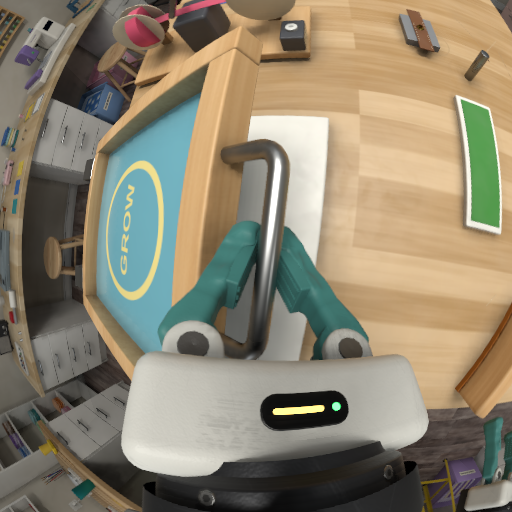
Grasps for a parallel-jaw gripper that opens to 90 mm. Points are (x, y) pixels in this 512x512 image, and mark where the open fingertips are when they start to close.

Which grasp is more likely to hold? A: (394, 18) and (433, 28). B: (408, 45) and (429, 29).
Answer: A

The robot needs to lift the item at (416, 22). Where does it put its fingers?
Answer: [[396, 27], [439, 38]]

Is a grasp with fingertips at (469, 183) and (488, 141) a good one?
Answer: No

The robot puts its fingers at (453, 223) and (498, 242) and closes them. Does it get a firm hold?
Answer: No

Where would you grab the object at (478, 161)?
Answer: [[455, 153], [501, 169]]

